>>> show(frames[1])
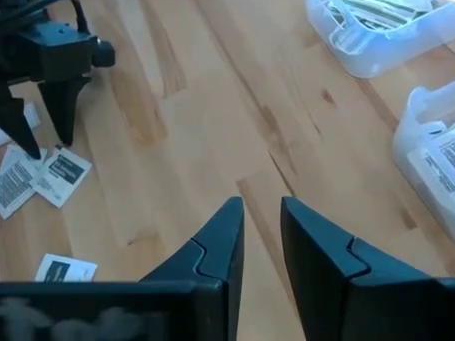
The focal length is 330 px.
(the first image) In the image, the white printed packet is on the left.
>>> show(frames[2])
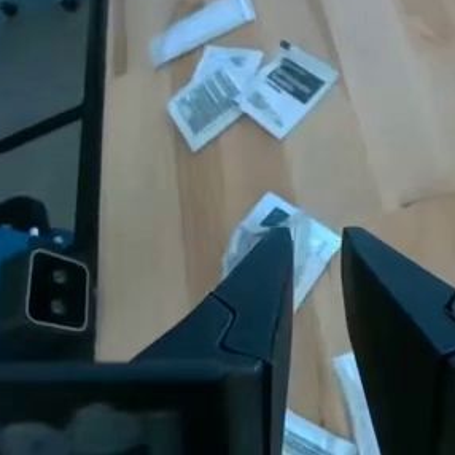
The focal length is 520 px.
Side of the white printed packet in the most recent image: right.
